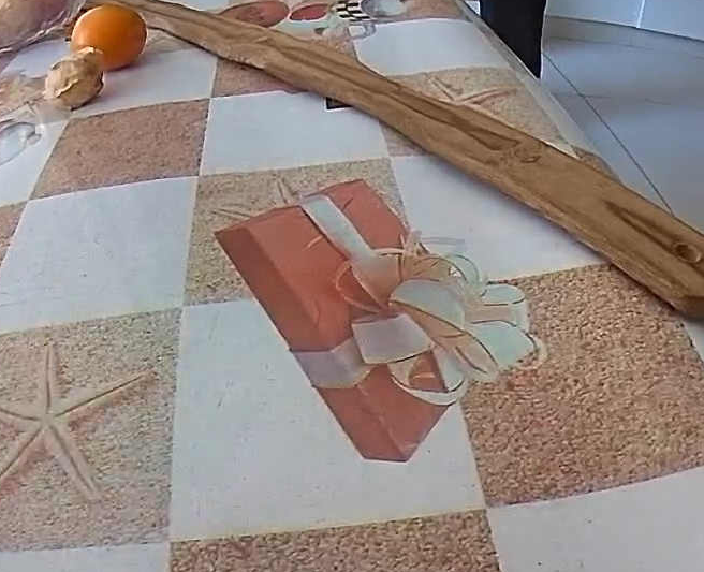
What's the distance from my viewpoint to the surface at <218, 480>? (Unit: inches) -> The surface at <218, 480> sits about 5.1 inches away.
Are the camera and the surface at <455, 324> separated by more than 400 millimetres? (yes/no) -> no
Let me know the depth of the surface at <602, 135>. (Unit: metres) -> About 1.400 metres from the camera.
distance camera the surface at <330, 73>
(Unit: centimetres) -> It's 25.3 centimetres away.
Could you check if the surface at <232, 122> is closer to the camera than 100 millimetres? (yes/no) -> no
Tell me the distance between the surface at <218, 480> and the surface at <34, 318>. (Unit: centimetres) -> Looks like 7.9 centimetres.
